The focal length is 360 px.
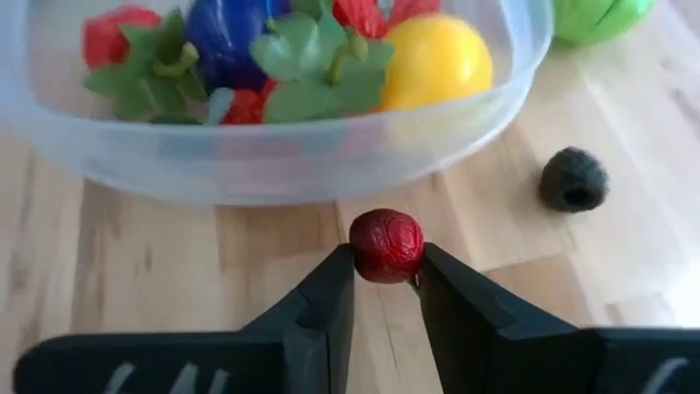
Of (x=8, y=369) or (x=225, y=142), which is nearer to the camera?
(x=225, y=142)

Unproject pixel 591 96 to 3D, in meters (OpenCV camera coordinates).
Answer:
(0.116, -0.051, 0.174)

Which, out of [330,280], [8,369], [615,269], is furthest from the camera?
[615,269]

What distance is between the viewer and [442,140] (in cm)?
9.4

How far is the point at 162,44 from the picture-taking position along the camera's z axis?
0.369ft

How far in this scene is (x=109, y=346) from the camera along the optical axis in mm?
35

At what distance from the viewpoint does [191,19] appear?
0.112 meters

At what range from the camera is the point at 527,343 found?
0.049 meters

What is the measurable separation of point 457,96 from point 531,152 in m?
0.068

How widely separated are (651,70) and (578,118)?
63 mm

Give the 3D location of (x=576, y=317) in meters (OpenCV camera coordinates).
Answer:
(0.079, 0.042, 0.126)

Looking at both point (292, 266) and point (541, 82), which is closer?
point (292, 266)

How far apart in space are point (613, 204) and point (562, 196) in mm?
33

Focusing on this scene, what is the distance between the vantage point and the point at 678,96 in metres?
0.181

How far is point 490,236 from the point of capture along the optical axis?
136 millimetres

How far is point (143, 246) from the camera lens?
0.119 meters

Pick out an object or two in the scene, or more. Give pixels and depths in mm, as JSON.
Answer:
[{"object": "small dark red round fruit", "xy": [386, 246], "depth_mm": 99}, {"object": "yellow lemon", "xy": [435, 60], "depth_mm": 106}]

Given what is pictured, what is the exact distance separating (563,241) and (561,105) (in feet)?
0.231
